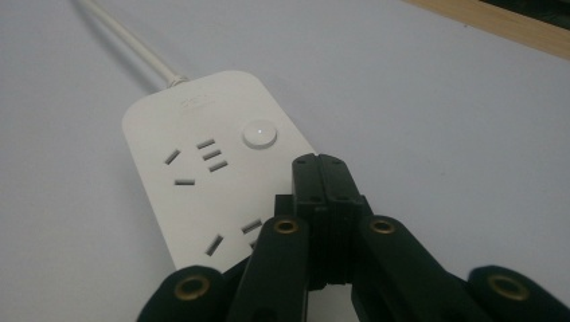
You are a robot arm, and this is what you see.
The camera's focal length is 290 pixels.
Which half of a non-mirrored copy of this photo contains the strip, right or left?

left

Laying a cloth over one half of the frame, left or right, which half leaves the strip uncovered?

right

